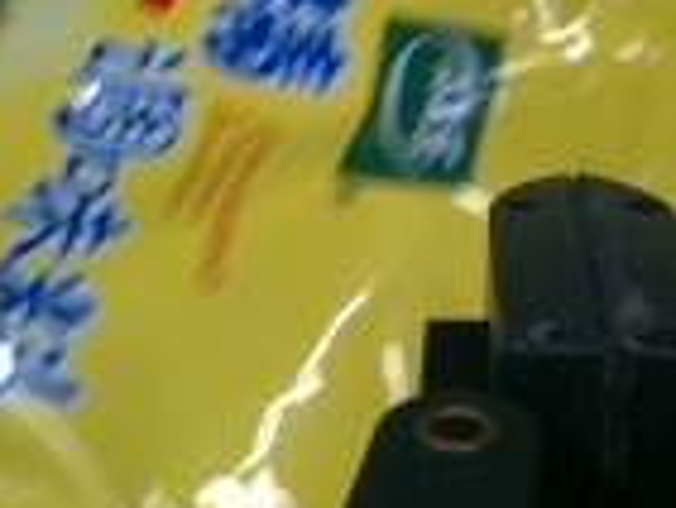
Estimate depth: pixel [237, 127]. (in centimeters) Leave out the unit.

15.4

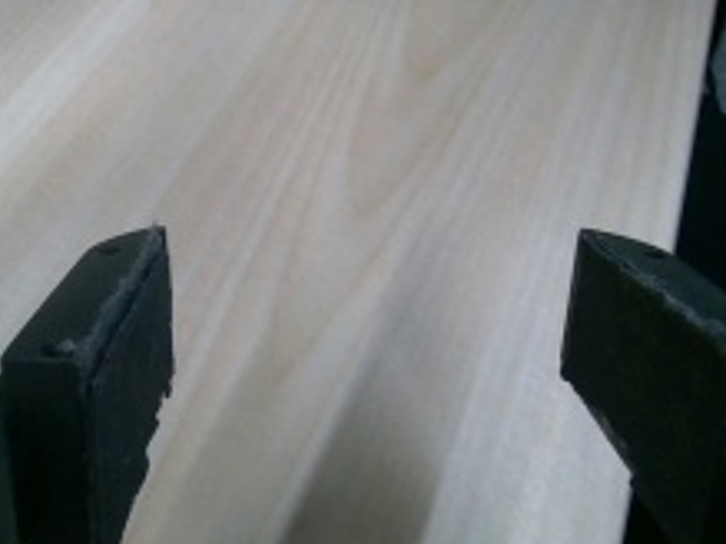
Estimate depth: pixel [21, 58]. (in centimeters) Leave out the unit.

15.4

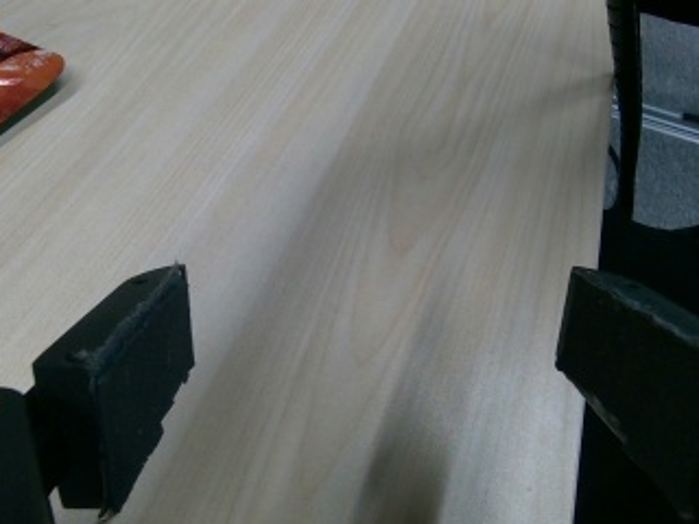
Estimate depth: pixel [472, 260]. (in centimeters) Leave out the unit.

16.9

